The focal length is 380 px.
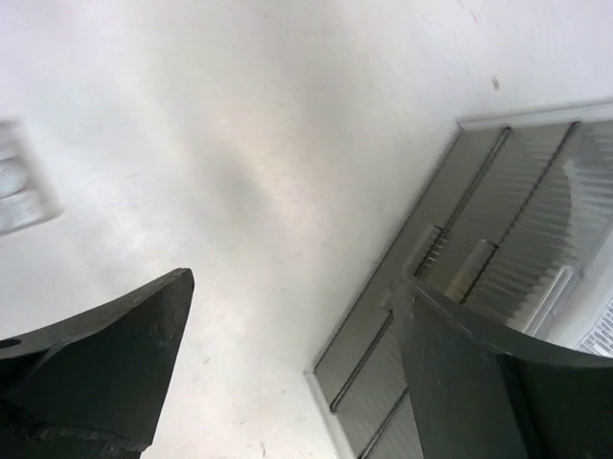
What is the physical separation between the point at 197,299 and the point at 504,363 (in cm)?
25.5

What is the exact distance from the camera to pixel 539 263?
18.3cm

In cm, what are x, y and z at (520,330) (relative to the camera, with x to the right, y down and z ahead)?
(9.8, 4.4, 17.1)

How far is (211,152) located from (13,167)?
12.4cm

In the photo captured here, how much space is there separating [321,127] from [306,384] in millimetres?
219

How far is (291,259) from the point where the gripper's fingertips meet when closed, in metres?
0.152

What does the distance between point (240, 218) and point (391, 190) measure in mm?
124

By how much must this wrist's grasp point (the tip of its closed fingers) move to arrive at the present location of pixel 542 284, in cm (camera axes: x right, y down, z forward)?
(11.8, 0.7, 2.7)

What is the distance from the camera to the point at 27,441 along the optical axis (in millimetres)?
66

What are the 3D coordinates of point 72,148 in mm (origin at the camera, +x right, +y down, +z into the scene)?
(-156, -58, 247)

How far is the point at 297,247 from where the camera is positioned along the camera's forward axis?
0.300 metres

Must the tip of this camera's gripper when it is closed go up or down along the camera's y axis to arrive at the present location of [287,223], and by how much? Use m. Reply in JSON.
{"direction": "up", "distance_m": 0.026}

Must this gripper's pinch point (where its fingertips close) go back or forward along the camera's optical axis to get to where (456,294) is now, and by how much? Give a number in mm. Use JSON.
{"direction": "forward", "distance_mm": 69}

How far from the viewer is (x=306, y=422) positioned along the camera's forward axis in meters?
0.339

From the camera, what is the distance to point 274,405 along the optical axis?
0.327m

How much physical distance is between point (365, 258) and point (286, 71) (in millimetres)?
159

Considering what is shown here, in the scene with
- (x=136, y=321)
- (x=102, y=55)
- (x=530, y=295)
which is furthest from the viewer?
(x=102, y=55)

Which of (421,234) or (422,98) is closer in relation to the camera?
(421,234)

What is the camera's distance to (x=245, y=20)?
0.255m

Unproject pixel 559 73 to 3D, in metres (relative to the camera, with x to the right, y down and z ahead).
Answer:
(0.220, -0.141, 0.323)

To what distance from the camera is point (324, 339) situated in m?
0.324

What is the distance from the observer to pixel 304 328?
0.317m

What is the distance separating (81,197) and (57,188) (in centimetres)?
1.5

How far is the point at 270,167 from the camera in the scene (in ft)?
0.923

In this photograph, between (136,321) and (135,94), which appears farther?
(135,94)

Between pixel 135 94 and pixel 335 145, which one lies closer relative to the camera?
pixel 135 94

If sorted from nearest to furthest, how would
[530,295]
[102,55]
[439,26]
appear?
[530,295], [102,55], [439,26]
